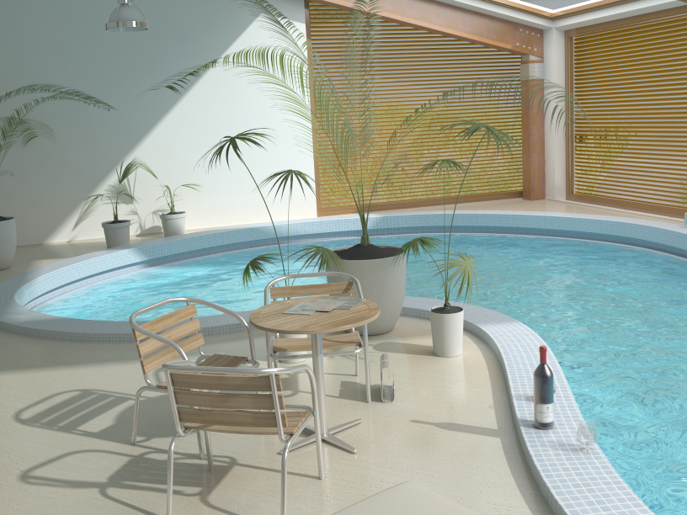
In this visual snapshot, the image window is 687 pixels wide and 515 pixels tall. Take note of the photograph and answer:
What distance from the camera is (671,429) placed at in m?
4.60

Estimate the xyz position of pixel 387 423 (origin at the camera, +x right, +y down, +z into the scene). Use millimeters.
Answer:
(253, 950, 4303)

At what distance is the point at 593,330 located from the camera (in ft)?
21.8

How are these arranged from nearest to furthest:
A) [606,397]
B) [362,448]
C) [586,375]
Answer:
[362,448] < [606,397] < [586,375]

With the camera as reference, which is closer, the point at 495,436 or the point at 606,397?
the point at 495,436

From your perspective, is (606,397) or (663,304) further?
(663,304)

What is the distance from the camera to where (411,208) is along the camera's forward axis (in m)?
13.5

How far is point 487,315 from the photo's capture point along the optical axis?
610cm

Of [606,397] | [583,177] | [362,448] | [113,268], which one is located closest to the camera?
[362,448]

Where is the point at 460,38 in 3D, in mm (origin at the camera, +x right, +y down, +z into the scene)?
(2056, -3839, 12919)

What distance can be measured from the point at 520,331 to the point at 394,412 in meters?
1.60

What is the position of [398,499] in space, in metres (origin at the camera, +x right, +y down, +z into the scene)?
(0.19, 0.84, 2.61)

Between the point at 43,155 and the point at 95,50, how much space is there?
1798 millimetres

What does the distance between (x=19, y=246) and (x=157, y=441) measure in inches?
330

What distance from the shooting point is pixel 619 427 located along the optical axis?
184 inches

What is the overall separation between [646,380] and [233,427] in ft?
10.9

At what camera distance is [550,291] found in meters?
8.08

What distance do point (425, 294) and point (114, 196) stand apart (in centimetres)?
592

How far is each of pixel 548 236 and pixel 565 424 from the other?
7707 mm

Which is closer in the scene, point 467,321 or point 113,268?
point 467,321

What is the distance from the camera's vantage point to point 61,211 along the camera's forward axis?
1164cm

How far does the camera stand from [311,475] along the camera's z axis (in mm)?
3749

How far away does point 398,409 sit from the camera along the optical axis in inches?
177
